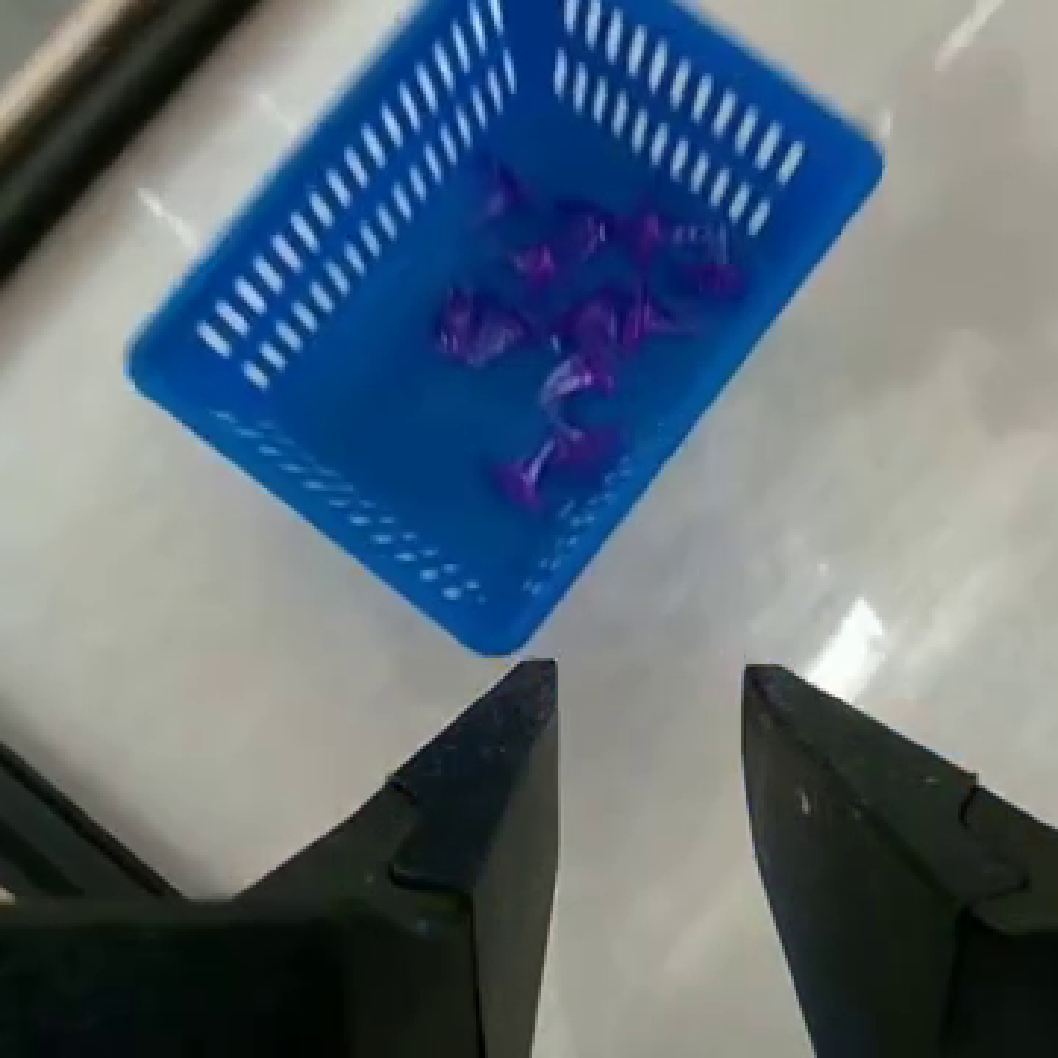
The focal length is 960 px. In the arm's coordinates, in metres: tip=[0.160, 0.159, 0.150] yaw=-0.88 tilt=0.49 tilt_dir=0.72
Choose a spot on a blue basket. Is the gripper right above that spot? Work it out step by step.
Blue basket: at (589, 89)
Where the gripper would land: (613, 687)
Offset right in the image ≈ -0.006 m
Offset up in the image ≈ 0.166 m
Image right, in the arm's axes = (cos(yaw), sin(yaw)) = (cos(-0.88), sin(-0.88)) = (0.637, -0.771)
Image up, in the arm's axes = (-sin(yaw), cos(yaw)) = (0.771, 0.637)
Move = offset right × image right + offset up × image up = -0.006 × (0.637, -0.771) + 0.166 × (0.771, 0.637) = (0.124, 0.110) m
Target = tip + move = (0.160, 0.159) + (0.124, 0.110) = (0.284, 0.269) m
Length of the move = √(0.124² + 0.110²) = 0.166 m
Lined up (within 0.02 m)? 0.166 ≥ 0.02, so no
